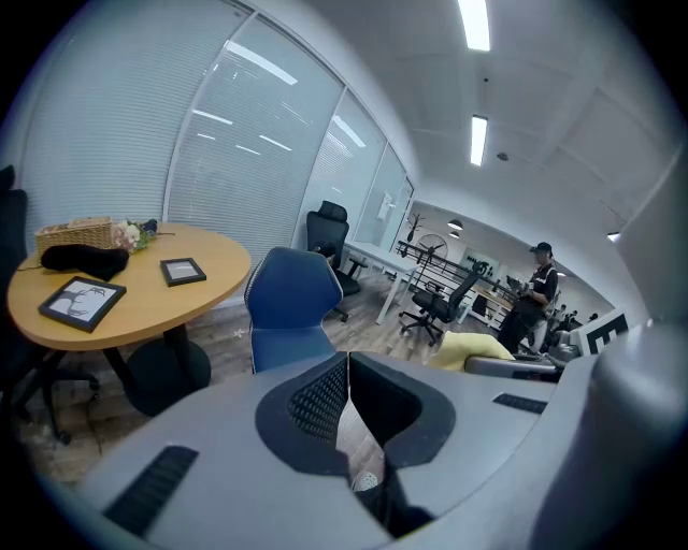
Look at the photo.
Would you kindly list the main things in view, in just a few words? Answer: Round table, picture frames, basket, flowers, chairs, desk, person, ceiling lights
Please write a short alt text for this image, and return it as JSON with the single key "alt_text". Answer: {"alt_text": "Wide-angle view of an office with a round wooden table, several chairs, glass partitions and a person in a cap standing in the background."}
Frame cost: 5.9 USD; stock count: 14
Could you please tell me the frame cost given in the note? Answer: The frame cost is 5.9 USD.
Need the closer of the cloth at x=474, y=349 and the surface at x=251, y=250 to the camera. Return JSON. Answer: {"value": "cloth at x=474, y=349"}
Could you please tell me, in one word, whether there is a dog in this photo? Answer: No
